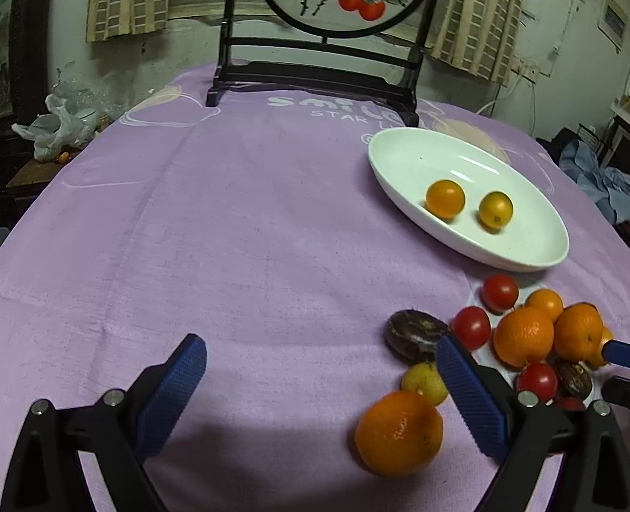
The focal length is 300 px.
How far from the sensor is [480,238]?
0.852 ft

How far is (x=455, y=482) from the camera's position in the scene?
0.114 m

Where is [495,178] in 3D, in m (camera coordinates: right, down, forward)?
(0.254, -0.109, 0.357)

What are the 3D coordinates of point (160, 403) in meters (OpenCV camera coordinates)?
(-0.045, 0.043, 0.071)

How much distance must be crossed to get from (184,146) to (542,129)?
160.3 cm

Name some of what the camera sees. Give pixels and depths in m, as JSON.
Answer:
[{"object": "loose orange", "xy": [399, 433], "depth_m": 0.107}, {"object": "purple cloth", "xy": [222, 245], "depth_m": 0.207}, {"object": "plate", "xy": [412, 151], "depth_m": 0.358}]

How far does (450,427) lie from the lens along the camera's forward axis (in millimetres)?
139

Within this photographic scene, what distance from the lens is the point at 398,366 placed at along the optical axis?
0.164m

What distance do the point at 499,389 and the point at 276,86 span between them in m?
0.564

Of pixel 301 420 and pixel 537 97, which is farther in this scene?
pixel 537 97

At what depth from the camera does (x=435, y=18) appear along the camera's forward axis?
0.807 metres

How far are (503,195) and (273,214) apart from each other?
8.92 inches

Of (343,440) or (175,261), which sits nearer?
(343,440)

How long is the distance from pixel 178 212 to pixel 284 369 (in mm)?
149

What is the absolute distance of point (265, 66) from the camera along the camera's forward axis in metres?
0.447

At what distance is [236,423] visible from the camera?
128mm

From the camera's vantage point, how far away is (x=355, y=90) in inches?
19.12

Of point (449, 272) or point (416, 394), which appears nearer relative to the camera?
point (416, 394)
